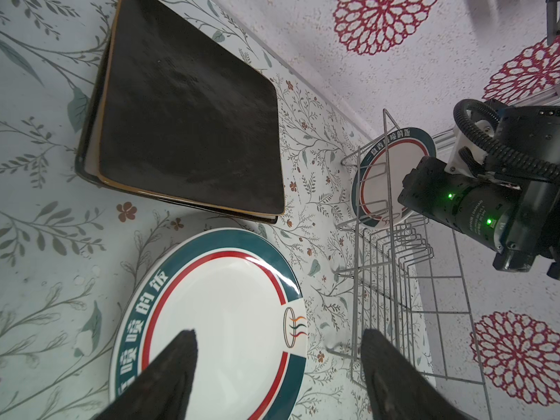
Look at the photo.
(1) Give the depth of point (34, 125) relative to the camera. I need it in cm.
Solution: roughly 18.1 cm
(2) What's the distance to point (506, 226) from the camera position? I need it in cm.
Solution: roughly 20.3 cm
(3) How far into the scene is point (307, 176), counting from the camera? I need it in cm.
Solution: roughly 41.5 cm
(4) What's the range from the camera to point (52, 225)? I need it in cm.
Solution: roughly 17.6 cm
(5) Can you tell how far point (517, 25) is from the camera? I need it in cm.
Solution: roughly 43.7 cm
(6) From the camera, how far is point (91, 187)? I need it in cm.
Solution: roughly 19.8 cm
